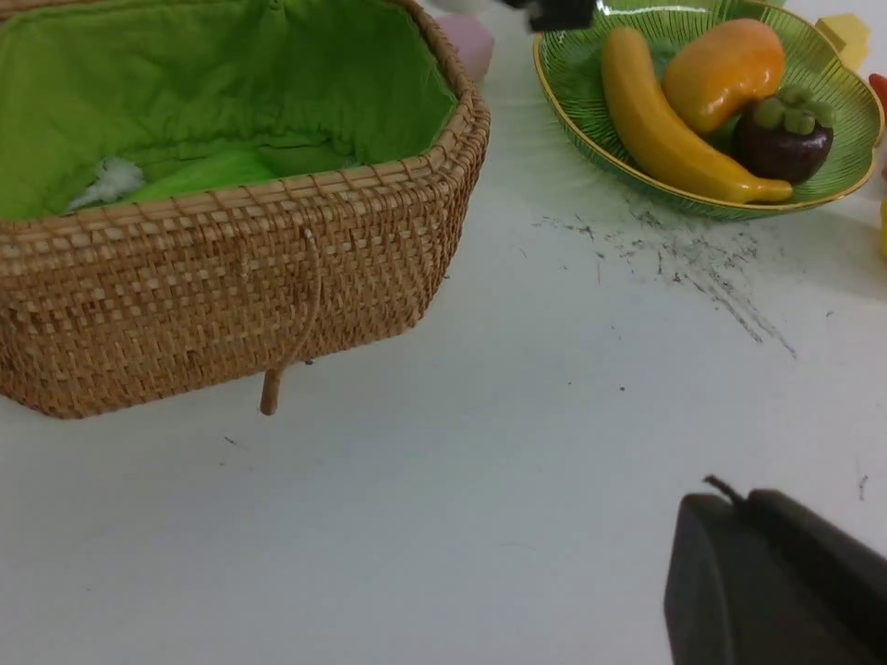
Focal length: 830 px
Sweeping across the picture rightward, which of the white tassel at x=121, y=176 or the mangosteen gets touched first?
the white tassel

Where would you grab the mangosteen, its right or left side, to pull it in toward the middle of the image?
left

